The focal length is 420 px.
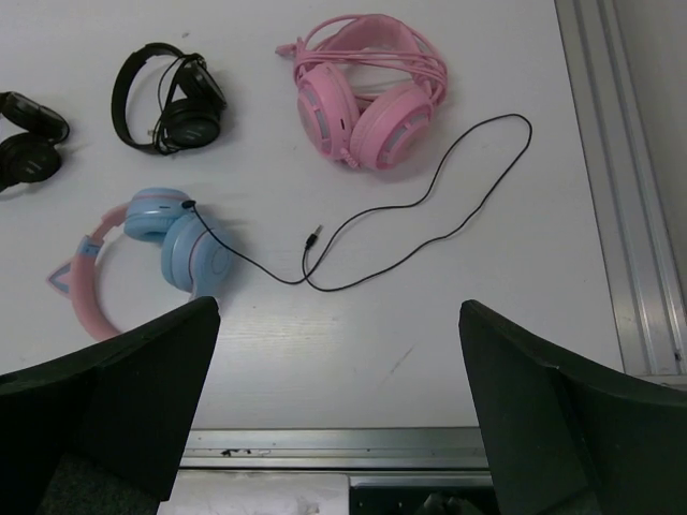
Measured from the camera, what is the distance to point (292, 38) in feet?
1.943

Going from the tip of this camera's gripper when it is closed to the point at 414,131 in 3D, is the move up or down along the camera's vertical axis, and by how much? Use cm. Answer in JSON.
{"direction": "up", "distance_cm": 15.1}

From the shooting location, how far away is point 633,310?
0.450 meters

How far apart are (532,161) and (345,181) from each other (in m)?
0.227

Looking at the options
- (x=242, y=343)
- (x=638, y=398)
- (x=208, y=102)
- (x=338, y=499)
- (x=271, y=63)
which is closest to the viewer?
(x=638, y=398)

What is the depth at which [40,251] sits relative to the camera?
1.847 feet

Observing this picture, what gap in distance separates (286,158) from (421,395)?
1.090 ft

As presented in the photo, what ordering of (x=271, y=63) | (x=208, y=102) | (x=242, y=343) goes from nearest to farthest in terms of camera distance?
(x=242, y=343) → (x=208, y=102) → (x=271, y=63)

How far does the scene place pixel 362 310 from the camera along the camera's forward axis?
0.482m

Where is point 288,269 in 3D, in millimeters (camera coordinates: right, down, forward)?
(-78, 18, 507)

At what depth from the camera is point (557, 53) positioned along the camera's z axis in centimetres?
53.2

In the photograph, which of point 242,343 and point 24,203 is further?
point 24,203

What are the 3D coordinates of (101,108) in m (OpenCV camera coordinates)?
(-0.367, -0.213, 0.608)

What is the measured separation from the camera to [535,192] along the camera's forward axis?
19.30 inches

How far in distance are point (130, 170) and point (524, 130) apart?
0.520 m

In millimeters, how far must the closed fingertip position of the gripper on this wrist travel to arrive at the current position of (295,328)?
350

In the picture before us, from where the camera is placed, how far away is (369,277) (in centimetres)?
48.8

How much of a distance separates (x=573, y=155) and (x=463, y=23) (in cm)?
23.3

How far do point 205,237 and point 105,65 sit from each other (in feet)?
1.243

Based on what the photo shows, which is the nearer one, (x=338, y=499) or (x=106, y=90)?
(x=338, y=499)

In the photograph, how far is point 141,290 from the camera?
52.8 centimetres

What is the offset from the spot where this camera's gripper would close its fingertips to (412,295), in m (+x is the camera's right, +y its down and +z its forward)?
(0.074, 0.027, 0.330)

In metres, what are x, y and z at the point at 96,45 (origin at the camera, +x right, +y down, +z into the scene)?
(-0.395, -0.321, 0.640)

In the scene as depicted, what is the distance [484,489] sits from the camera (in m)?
0.416

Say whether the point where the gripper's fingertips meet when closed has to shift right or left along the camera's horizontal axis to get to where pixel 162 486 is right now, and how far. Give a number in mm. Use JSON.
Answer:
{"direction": "left", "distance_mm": 43}

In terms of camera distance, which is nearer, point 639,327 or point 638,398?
point 638,398

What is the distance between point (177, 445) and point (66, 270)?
54.4 cm
